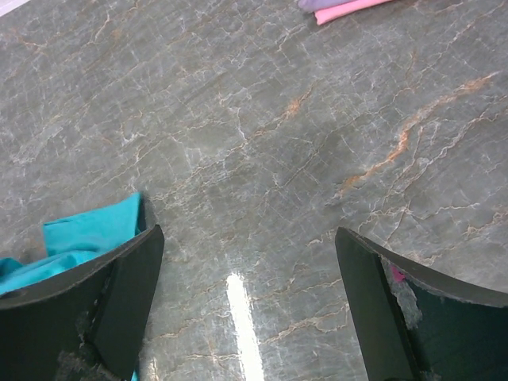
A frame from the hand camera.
The lateral correction needed for the cloth at pixel (x=327, y=15) is to the right.
